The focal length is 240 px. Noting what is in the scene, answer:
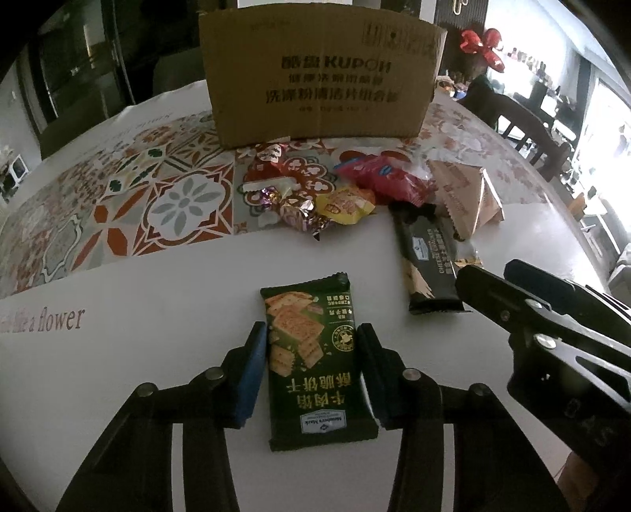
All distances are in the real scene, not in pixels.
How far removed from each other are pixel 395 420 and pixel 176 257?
0.16m

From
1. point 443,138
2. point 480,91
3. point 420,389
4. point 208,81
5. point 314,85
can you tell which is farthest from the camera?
point 480,91

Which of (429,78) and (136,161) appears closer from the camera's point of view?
(429,78)

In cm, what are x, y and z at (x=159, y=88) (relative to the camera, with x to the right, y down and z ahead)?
(-41.7, -48.9, 42.4)

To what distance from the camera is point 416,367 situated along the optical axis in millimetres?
115

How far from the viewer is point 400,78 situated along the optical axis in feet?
0.57

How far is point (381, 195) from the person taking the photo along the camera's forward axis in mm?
175

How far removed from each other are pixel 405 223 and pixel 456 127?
29.6 cm

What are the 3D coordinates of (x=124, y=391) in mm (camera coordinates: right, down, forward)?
(-115, 76, 100)

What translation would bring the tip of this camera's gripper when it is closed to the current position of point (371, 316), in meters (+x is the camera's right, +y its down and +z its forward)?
(0.033, -0.007, 0.001)

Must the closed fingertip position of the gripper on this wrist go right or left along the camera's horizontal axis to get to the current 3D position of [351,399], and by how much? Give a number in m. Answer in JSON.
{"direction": "right", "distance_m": 0.018}

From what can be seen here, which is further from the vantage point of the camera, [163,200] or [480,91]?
[480,91]

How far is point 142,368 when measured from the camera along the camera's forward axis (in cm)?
11.0

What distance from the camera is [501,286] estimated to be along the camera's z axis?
0.08m

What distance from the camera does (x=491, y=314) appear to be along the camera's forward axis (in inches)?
3.22

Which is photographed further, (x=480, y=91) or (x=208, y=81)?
(x=480, y=91)

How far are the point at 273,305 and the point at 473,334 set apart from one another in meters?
0.12

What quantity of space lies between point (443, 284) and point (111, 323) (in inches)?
8.68

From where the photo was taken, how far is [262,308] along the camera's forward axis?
134 millimetres

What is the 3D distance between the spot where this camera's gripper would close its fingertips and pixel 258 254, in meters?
0.06

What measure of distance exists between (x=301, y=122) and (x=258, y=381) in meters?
0.23

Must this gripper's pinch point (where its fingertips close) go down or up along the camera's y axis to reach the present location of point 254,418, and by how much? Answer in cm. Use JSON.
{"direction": "down", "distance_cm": 4.0}

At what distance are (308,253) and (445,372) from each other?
0.11 metres

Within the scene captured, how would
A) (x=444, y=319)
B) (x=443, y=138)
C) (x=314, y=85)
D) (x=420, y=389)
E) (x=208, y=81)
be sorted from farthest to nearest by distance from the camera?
1. (x=443, y=138)
2. (x=314, y=85)
3. (x=208, y=81)
4. (x=444, y=319)
5. (x=420, y=389)

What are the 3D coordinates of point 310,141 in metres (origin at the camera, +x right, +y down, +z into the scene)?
(-0.002, -0.132, 0.230)

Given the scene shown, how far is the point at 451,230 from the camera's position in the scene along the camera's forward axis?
0.16 m

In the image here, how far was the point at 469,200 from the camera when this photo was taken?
14.6cm
